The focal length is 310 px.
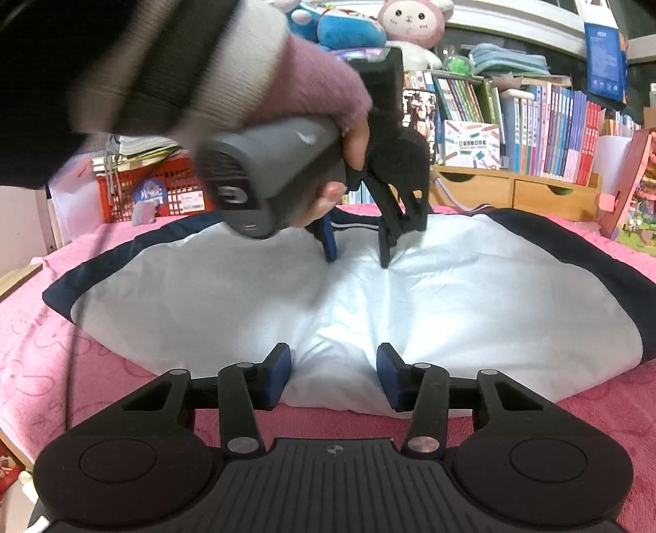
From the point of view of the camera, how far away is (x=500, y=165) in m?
0.522

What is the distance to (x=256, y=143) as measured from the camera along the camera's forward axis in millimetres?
91

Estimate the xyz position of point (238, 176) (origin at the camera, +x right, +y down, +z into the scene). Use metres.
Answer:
(-0.031, -0.034, 0.092)

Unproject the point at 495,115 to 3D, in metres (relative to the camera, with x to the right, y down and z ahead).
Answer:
(0.335, -0.353, 0.513)

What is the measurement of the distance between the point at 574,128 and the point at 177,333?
0.786 meters

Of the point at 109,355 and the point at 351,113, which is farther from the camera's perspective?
the point at 109,355

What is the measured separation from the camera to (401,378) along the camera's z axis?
0.311 ft

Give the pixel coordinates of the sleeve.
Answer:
(123,65)

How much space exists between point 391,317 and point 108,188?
2.472ft

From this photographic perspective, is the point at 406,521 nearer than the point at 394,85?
Yes

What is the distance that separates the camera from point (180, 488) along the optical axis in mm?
40

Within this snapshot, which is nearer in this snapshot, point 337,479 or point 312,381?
point 337,479

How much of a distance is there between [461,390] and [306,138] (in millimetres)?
106

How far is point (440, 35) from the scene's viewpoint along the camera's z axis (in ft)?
1.646

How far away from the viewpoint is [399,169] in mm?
201

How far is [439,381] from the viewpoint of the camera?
0.082 metres

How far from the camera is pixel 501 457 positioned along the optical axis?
0.048 meters

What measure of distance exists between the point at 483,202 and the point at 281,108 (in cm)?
53.7
